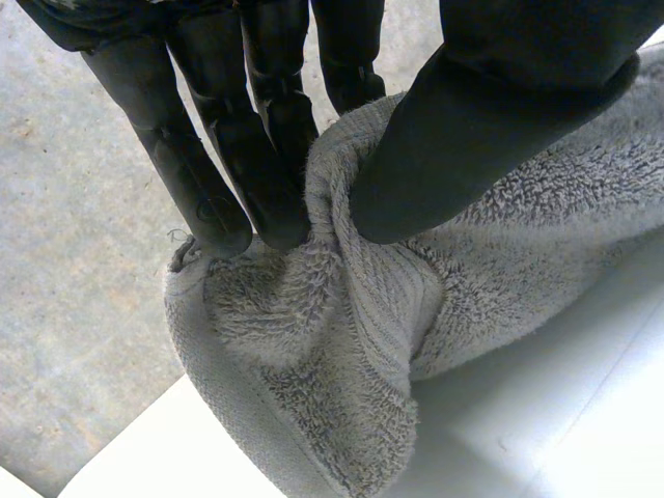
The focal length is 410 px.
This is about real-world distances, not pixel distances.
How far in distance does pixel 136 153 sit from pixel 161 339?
0.286 metres

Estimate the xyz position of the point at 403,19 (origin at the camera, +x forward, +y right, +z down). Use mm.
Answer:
(766, 133, -442)

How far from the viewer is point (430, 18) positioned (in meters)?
0.790

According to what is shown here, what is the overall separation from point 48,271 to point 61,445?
0.255 m

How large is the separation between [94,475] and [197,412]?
193mm

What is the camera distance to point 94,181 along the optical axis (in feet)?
1.913

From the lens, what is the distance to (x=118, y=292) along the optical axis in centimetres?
60.4

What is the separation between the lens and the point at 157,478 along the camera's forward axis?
0.430 metres

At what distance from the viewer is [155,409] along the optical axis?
60.5 cm

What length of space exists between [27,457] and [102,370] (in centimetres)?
14.6

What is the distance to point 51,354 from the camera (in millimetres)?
574

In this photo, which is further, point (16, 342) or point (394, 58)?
point (394, 58)

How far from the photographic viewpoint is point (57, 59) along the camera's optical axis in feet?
1.831

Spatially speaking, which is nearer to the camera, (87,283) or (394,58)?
(87,283)

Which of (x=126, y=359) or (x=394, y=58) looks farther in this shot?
(x=394, y=58)

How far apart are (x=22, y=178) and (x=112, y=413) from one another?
0.360 meters

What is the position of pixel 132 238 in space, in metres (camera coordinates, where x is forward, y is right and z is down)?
(0.606, -0.300, -0.022)

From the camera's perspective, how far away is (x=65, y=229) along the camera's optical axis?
573 mm

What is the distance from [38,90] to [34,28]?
8.2cm

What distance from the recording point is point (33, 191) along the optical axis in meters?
0.555

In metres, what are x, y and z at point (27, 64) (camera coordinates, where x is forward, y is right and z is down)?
(0.545, -0.412, -0.253)
